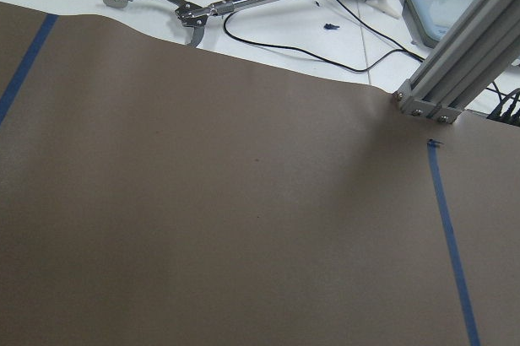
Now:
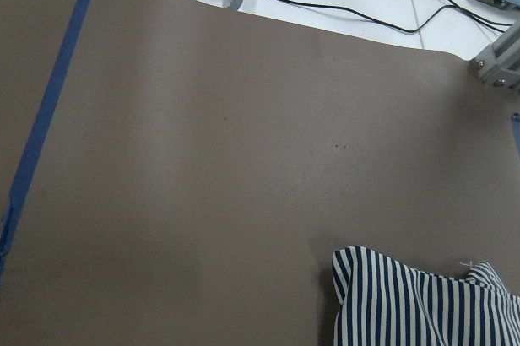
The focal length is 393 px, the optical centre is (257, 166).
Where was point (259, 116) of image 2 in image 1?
[189, 132]
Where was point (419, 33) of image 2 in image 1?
[367, 73]
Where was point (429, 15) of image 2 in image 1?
[378, 57]
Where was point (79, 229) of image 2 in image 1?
[10, 218]
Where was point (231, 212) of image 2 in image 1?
[151, 211]
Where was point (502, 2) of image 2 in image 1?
hidden
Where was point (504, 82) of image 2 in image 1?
[420, 112]
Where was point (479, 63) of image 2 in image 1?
[399, 95]
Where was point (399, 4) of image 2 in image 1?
[351, 47]
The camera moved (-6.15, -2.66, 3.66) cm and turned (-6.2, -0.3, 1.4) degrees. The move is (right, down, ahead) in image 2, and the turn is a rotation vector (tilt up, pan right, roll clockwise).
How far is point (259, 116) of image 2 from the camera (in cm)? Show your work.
Match in image 1: (189, 132)
Lens distortion: small
Corrected for the turn = (189, 132) rotated by (6.2, 0.3, -1.4) degrees = (189, 90)
Parallax in x = 189 - 259 = -70 px
Pixels from centre = 189 - 257 = -68 px
Depth = (focal length * move right - pixels from centre * move ahead) / parallax = (393 * (-6.15) - (-68) * 3.66) / (-70) = (-2416.95 - (-248.88)) / (-70) = -2168.07 / (-70) = 31.0 cm
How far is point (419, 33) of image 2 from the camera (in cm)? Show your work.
Match in image 1: (367, 73)
Lens distortion: small
Corrected for the turn = (367, 73) rotated by (6.2, 0.3, -1.4) degrees = (370, 24)
Parallax in x = 370 - 419 = -49 px
Pixels from centre = 370 - 257 = 113 px
Depth = (focal length * move right - pixels from centre * move ahead) / parallax = (393 * (-6.15) - 113 * 3.66) / (-49) = (-2416.95 - 413.58) / (-49) = -2830.53 / (-49) = 57.8 cm
